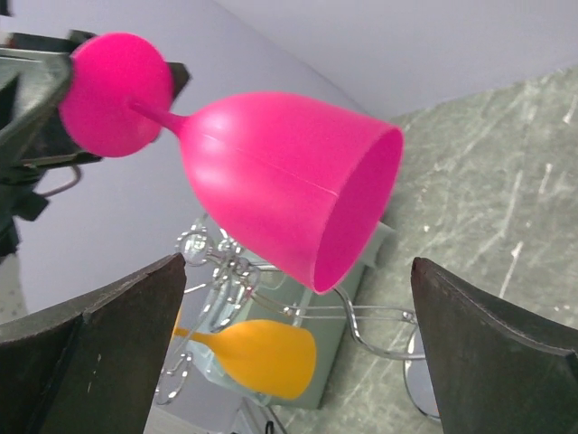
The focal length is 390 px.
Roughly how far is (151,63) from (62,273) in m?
0.662

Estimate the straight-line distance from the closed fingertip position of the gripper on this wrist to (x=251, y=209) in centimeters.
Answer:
2.8

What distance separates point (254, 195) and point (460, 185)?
550mm

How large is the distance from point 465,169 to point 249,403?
0.681 m

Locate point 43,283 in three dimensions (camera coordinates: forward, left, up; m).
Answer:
(0.756, 0.458, -0.124)

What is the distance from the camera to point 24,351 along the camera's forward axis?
0.228 feet

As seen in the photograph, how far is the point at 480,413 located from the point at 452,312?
25 mm

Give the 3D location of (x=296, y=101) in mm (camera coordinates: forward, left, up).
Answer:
(169, -4, 50)

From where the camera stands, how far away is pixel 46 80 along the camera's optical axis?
20.5cm

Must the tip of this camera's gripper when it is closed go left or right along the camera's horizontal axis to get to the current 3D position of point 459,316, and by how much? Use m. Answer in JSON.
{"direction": "right", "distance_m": 0.041}

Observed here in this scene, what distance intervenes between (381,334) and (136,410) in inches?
22.19

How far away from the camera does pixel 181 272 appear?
148 millimetres

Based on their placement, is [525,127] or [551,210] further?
[525,127]

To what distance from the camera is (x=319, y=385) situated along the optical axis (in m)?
0.671

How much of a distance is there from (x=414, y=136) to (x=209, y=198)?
2.347 ft

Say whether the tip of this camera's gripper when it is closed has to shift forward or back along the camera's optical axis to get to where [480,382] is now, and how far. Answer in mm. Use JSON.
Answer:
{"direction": "back", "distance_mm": 63}

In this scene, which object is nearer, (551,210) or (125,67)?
(125,67)

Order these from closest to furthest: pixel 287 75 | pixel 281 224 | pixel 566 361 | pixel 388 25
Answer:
pixel 566 361 < pixel 281 224 < pixel 388 25 < pixel 287 75

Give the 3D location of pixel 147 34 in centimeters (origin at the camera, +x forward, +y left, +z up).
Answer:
(79.6, 28.2, 36.5)

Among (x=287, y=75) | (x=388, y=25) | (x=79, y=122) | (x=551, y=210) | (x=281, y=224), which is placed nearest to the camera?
(x=281, y=224)

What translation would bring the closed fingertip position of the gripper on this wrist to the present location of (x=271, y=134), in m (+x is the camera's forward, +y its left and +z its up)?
(0.006, 0.010, 0.051)

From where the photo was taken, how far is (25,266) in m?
0.743

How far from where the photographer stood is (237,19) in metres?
0.861

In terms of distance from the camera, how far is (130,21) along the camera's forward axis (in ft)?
2.571

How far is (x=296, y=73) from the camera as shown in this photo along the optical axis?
3.017 feet

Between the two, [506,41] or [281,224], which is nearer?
[281,224]

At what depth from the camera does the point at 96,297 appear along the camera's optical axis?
0.103 meters
